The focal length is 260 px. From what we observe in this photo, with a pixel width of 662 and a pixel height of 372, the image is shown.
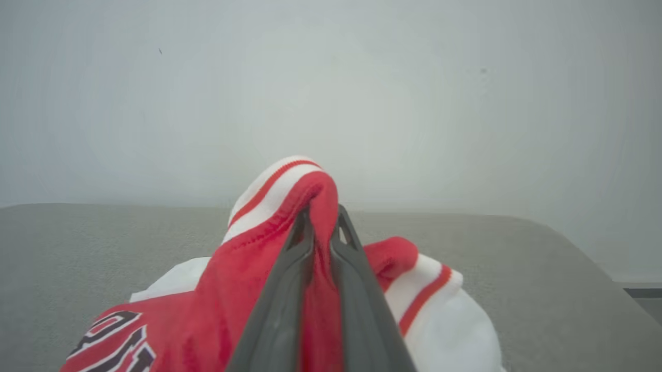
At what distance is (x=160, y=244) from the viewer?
1.109ft

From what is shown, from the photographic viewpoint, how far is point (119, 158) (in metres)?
0.566

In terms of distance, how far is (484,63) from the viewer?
42.7 cm

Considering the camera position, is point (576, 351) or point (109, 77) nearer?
point (576, 351)

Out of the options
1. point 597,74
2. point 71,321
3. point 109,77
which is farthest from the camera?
point 109,77

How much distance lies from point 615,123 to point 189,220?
2.535 ft

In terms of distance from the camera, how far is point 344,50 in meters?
0.437

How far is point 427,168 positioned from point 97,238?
575mm

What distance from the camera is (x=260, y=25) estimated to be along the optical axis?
1.406ft

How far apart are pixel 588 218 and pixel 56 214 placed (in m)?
1.063

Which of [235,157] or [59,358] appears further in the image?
[235,157]

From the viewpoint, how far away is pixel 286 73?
1.512 ft

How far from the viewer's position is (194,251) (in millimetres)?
321

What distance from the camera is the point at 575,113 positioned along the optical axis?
1.469ft

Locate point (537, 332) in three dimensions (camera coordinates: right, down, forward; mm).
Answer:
(180, 111, 216)

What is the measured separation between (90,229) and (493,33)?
0.713 m

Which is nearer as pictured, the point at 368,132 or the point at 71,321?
the point at 71,321

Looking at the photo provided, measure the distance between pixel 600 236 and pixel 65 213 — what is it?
1101mm

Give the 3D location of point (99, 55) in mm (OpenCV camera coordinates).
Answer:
(-457, -295, 467)

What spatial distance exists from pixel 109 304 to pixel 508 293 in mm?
408

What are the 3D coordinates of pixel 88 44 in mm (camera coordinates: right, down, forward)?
(-474, -314, 459)

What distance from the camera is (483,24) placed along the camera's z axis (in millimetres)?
400

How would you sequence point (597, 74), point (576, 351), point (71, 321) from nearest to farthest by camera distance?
point (576, 351) < point (71, 321) < point (597, 74)
